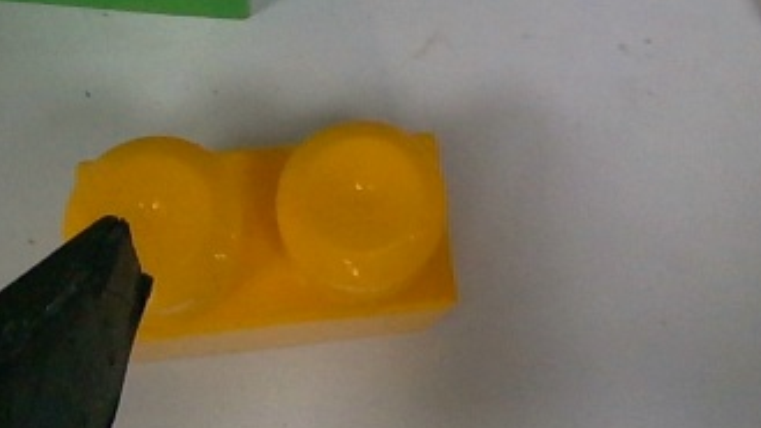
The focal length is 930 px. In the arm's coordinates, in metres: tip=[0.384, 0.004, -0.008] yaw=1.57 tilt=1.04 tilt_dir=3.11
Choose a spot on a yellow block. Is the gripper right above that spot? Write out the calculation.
Yellow block: pixel (278, 237)
Spot straight below the gripper: (436, 413)
Gap right in the image ~ -0.030 m
Gap up in the image ~ 0.019 m
Image right, in the arm's axes = (cos(yaw), sin(yaw)) = (cos(1.57), sin(1.57)) = (0.001, 1.000)
Image up, in the arm's axes = (-sin(yaw), cos(yaw)) = (-1.000, 0.001)
Move = gap right * image right + gap up * image up = -0.030 * (0.001, 1.000) + 0.019 * (-1.000, 0.001) = (-0.019, -0.030) m
Target = tip + move = (0.384, 0.004) + (-0.019, -0.030) = (0.365, -0.026) m
Distance to move = sqrt((-0.019)**2 + (-0.030)**2) = 0.036 m
Lined up (within 0.02 m)? 0.036 >= 0.02, so no
